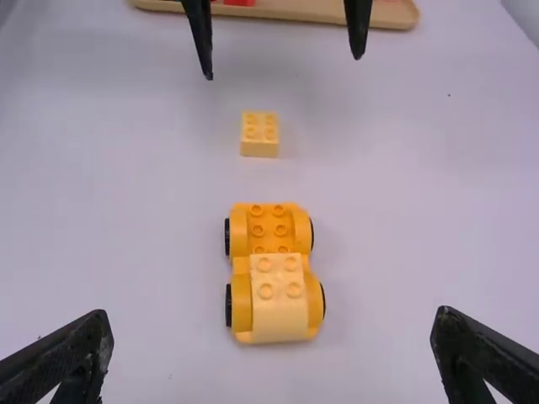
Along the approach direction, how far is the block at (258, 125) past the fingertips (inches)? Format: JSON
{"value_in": 8.5}
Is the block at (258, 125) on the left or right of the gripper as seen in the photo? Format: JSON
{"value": "left"}
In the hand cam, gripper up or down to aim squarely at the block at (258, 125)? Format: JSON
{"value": "up"}
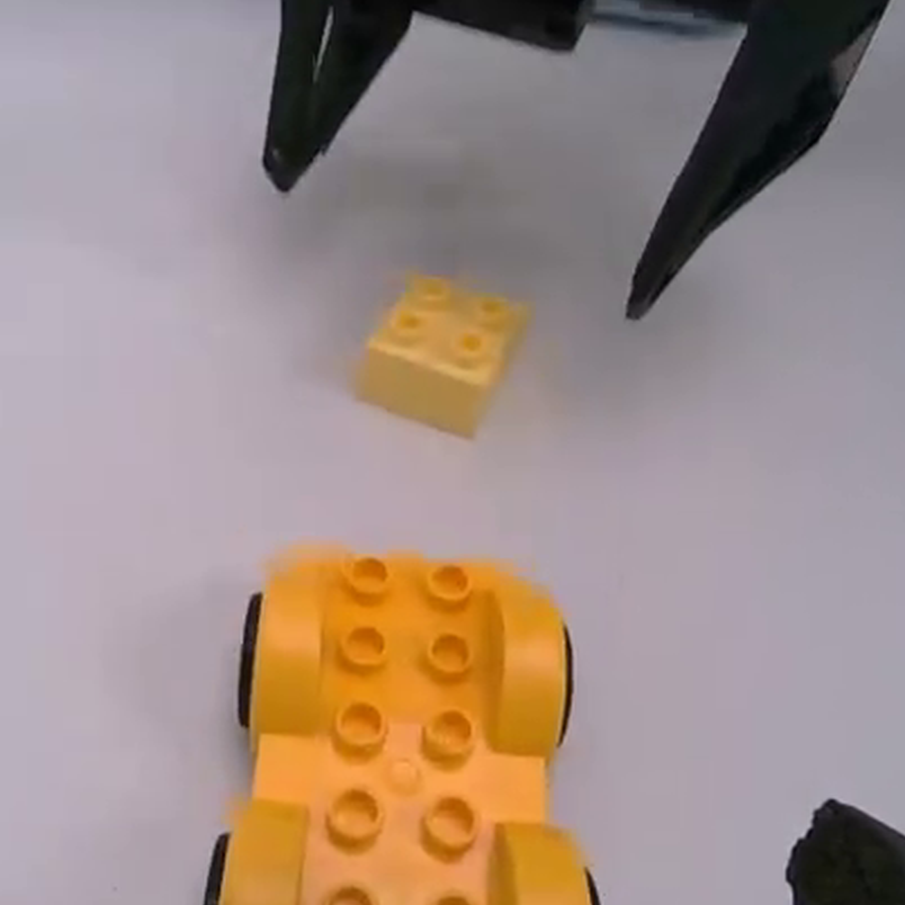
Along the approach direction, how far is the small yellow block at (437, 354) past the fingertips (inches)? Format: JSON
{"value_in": 5.9}
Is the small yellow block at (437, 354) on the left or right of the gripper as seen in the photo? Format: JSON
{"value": "right"}
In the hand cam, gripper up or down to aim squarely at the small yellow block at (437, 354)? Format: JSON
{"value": "up"}
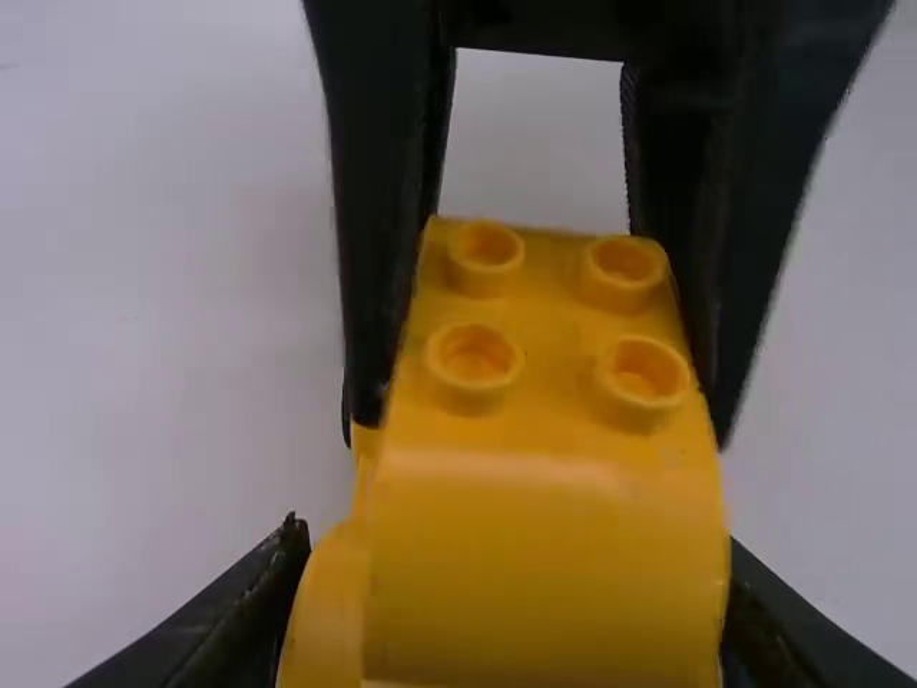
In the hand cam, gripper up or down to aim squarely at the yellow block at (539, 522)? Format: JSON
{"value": "up"}
